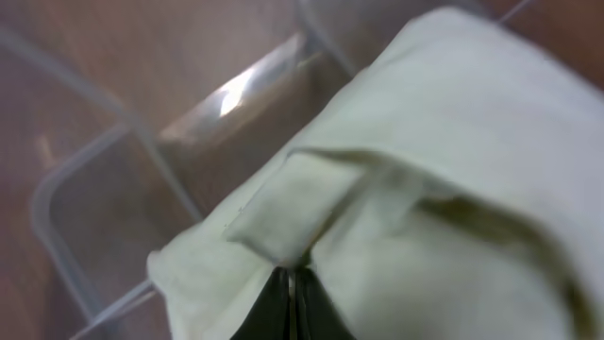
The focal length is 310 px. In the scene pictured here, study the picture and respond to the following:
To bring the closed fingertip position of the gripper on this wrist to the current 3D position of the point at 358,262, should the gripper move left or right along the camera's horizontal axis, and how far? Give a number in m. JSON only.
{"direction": "right", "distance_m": 0.030}

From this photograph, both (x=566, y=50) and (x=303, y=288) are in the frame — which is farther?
(x=566, y=50)

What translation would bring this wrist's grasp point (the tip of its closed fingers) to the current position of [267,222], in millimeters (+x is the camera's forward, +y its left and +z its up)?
(43, 14, 11)

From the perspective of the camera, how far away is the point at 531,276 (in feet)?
0.513

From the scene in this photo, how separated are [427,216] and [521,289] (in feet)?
0.199

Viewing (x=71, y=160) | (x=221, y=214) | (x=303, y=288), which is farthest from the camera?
(x=71, y=160)

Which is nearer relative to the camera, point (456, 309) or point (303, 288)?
point (303, 288)

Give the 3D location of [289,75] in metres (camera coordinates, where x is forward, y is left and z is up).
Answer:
(0.158, 0.005, 0.048)

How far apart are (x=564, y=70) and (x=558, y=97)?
0.013 meters

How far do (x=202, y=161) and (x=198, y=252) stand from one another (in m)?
0.046

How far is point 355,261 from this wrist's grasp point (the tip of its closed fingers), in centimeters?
6.8

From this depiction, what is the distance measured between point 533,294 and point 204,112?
0.193 meters

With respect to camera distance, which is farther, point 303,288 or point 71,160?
point 71,160

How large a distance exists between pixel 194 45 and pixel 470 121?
150 mm

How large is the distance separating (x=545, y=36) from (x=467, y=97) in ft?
0.158

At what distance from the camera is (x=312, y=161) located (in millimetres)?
147

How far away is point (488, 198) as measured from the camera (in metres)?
0.152

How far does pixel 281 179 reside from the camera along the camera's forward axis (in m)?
0.145

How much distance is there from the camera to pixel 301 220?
0.469 ft

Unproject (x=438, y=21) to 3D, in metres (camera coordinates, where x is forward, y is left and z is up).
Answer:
(0.156, -0.072, 0.076)

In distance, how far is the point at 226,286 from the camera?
12.4cm

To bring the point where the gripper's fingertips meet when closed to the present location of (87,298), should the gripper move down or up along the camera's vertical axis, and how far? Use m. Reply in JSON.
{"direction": "down", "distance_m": 0.028}

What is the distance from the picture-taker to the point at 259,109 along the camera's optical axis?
0.514 ft

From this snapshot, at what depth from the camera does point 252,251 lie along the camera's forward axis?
0.429 ft

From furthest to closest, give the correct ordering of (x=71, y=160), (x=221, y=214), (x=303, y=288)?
(x=71, y=160), (x=221, y=214), (x=303, y=288)

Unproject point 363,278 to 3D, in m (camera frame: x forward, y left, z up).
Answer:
(0.154, -0.033, -0.055)

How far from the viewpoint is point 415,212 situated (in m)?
0.156
